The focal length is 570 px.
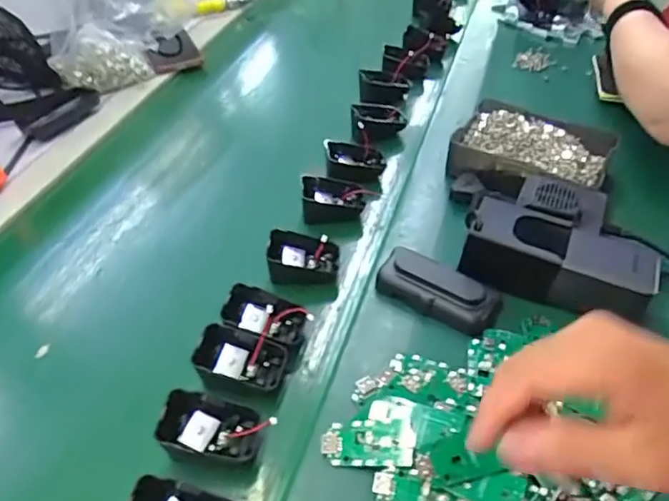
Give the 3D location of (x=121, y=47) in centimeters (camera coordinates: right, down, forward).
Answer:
(-30.8, -29.4, 82.0)

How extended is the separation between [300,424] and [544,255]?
0.798 feet

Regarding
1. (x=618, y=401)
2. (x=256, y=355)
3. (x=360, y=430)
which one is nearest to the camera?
(x=618, y=401)

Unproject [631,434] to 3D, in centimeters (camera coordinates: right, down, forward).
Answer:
(12.5, 7.8, 23.9)

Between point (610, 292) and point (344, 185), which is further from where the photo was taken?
point (344, 185)

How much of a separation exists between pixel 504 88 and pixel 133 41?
1.775 ft

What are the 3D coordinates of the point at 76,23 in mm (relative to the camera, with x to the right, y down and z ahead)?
(-364, -321, 801)

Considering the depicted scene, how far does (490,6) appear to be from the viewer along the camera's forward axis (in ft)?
3.319

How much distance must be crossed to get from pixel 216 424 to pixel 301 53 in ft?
2.472

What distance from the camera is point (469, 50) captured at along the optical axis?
34.04 inches

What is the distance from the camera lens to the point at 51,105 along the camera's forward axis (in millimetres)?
835

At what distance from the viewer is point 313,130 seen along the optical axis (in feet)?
3.618

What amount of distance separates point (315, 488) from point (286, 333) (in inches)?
5.30

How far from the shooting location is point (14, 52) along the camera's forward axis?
32.68 inches

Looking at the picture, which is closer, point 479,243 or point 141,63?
point 479,243

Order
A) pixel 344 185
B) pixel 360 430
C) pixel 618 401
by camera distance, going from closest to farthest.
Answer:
pixel 618 401 < pixel 360 430 < pixel 344 185

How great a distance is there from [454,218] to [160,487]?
0.381 meters

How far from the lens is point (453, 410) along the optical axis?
1.337 ft

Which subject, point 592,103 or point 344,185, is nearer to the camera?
point 344,185

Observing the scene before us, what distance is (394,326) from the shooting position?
0.491 meters

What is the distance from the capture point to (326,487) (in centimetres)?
39.1

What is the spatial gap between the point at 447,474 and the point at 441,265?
19.3 centimetres

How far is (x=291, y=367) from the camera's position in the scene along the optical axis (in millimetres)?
471
